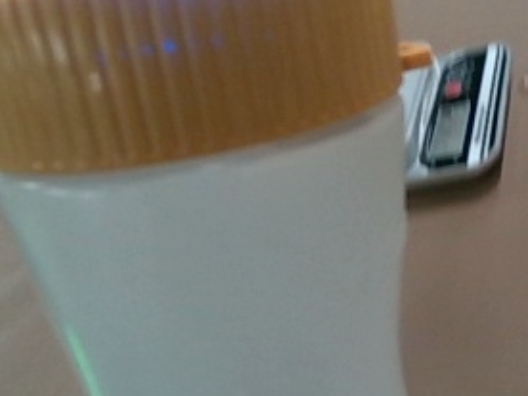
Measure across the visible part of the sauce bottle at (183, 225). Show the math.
Real size ≈ 4.6 cm
Edge pixels: (20, 238), (404, 209)
Size in pixels = √((404 − 20)² + (238 − 209)²) = 385 px
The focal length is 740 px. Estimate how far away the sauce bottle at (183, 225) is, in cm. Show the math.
Distance = focal length × real size / size in pixels = 740 × 4.6 / 385 = 8.8 cm
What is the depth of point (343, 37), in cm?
8.0
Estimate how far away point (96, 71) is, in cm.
7.0
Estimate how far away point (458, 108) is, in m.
0.487
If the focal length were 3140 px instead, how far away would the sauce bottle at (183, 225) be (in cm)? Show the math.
Distance = focal length × real size / size in pixels = 3140 × 4.6 / 385 = 37.5 cm
